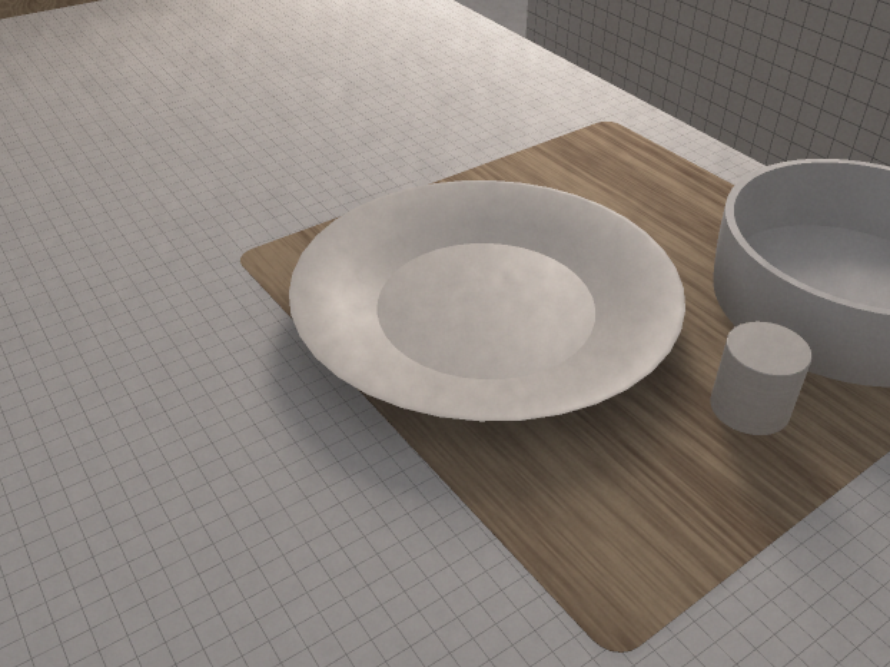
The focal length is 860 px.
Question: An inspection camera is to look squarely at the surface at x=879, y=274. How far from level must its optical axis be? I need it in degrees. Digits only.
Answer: 90

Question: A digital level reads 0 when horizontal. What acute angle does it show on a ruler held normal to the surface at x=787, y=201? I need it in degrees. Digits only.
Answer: 3

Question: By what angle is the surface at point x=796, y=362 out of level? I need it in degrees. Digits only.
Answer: 1

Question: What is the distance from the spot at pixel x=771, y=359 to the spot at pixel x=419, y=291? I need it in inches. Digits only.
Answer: 7.5

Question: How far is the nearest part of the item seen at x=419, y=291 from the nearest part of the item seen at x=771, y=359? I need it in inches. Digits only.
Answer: 0.9

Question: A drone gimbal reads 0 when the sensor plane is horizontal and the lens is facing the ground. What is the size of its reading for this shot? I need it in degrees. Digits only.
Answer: 50

